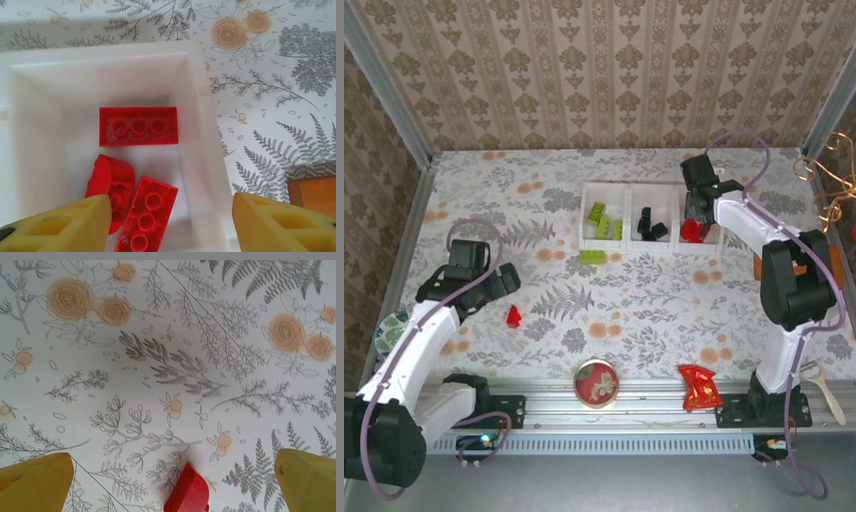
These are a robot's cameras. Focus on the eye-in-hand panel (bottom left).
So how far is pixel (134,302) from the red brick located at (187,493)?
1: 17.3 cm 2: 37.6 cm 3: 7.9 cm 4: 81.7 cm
1
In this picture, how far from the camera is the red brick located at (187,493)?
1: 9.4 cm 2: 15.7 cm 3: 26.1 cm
2
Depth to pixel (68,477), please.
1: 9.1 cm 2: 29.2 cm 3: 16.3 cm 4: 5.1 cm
1
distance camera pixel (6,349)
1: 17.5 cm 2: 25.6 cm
1
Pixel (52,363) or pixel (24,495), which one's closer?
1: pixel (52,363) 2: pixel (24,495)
2
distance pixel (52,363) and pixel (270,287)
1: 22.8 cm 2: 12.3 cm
1
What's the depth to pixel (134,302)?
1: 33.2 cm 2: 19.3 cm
2
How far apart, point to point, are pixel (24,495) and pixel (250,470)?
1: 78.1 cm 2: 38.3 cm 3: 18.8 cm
3
